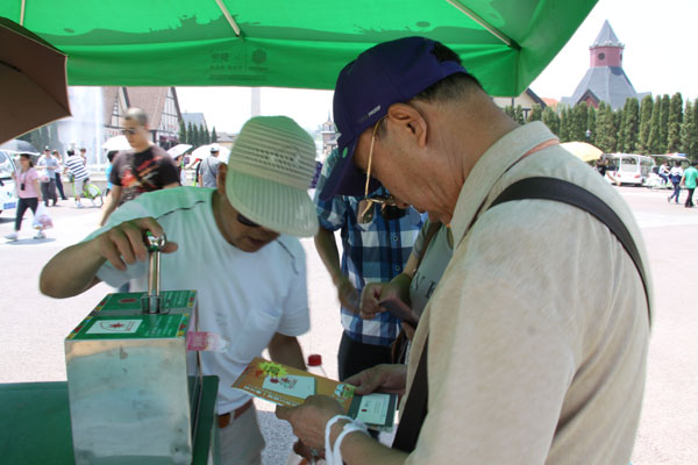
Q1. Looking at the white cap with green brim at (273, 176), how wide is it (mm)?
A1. 167 millimetres

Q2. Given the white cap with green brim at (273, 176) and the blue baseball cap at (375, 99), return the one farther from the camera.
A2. the white cap with green brim

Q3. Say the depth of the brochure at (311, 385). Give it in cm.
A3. 128.3 centimetres

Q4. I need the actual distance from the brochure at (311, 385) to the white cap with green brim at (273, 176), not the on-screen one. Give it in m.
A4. 0.384 metres

